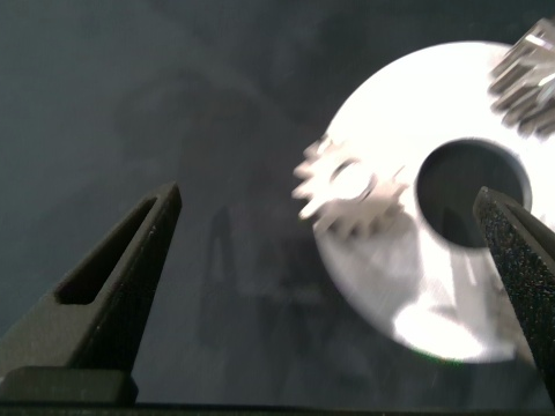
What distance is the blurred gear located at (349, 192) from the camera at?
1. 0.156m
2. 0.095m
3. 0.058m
1. 0.156m
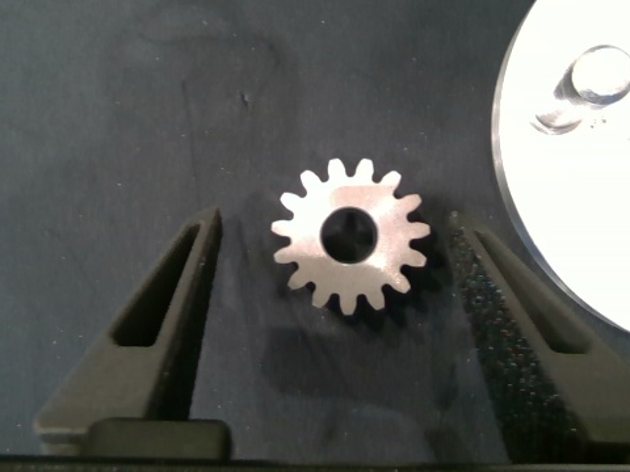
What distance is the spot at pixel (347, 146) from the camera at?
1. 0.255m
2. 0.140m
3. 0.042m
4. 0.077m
2. 0.140m
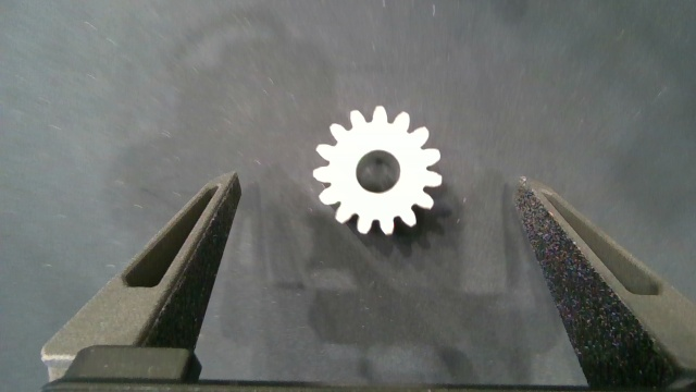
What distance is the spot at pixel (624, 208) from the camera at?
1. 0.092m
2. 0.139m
2. 0.139m
